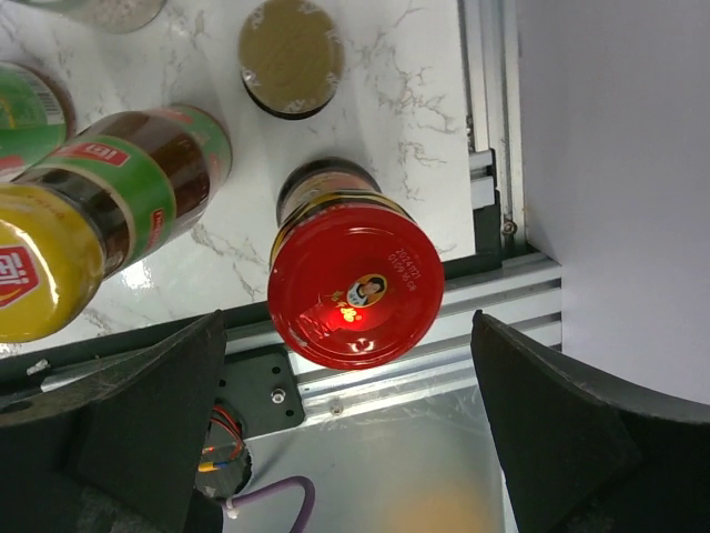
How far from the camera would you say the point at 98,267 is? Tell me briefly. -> Estimated at 10.3 cm.
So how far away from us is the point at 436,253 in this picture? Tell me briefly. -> 15.6 cm.
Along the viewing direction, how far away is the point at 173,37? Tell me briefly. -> Estimated at 23.5 cm.
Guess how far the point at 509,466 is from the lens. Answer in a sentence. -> The depth is 11.6 cm.
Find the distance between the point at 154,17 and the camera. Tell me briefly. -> Roughly 23.0 cm from the viewpoint.
